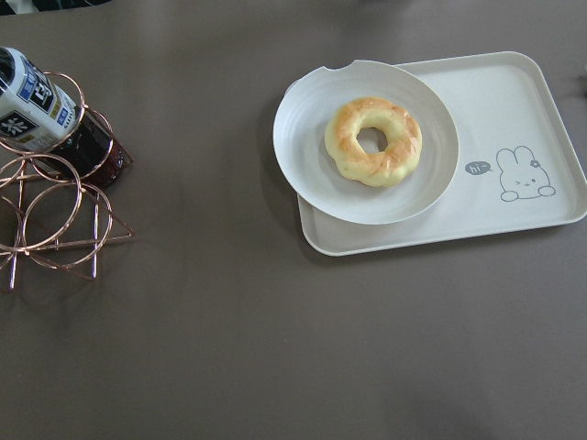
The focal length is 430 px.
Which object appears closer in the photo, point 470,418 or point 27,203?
point 470,418

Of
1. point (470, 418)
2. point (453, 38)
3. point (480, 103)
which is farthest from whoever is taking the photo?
point (453, 38)

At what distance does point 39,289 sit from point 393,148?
39.7 cm

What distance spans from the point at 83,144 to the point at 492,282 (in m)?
0.420

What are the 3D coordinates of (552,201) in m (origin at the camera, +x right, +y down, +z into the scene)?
(0.277, -0.023, 0.457)

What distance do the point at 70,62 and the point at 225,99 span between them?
21.1 centimetres

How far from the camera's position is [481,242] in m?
0.445

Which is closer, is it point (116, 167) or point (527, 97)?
point (116, 167)

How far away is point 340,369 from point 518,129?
0.335 metres

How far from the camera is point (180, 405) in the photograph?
402 mm

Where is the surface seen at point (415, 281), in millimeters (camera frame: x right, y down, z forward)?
(124, 60, 434)

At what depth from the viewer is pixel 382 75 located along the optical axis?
0.493 metres

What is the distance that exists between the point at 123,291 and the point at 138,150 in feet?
0.538

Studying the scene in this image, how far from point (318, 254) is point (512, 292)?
0.647 feet

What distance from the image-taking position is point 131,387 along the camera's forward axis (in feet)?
1.342

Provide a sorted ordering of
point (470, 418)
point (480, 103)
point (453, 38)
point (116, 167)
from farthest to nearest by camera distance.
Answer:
point (453, 38)
point (480, 103)
point (116, 167)
point (470, 418)

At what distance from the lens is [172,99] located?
51.8 centimetres

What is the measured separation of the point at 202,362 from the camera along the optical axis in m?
0.415

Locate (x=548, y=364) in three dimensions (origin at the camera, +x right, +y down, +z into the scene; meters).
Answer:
(0.241, 0.135, 0.403)

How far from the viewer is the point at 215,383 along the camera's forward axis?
1.337 feet

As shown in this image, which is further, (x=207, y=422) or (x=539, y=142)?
(x=539, y=142)

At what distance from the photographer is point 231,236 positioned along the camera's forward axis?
17.98 inches

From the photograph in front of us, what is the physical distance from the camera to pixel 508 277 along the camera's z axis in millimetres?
432
